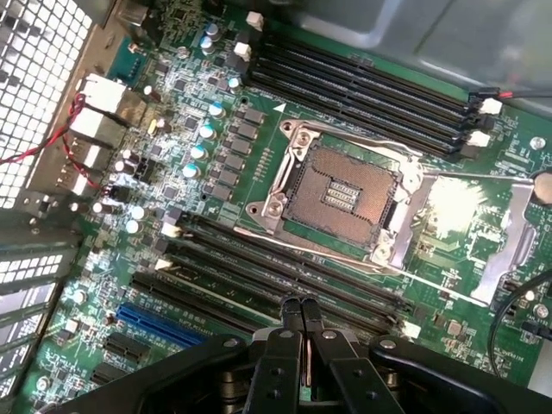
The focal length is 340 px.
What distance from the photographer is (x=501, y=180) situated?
0.675 feet

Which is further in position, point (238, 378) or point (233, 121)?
point (233, 121)

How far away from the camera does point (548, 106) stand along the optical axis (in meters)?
0.197

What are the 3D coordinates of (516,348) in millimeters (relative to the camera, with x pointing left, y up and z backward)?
(-143, -82, -199)

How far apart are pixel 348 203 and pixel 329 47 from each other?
0.332ft

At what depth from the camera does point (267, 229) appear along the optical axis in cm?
20.7

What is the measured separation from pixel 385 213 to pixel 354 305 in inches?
2.32

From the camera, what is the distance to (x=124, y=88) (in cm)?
19.1

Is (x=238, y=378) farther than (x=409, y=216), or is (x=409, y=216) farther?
(x=409, y=216)

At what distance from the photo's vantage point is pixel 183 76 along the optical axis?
8.72 inches

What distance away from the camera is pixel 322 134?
0.214 meters

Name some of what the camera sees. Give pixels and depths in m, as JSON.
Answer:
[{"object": "bare processor socket", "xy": [341, 190], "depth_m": 0.212}]

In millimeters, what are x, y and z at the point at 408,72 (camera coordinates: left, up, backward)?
(-84, 88, -213)

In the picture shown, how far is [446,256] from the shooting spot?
0.674 feet

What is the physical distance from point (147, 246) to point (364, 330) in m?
0.145

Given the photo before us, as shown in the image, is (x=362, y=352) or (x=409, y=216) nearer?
(x=362, y=352)

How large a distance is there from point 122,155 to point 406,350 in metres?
0.187

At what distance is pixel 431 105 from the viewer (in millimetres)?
210
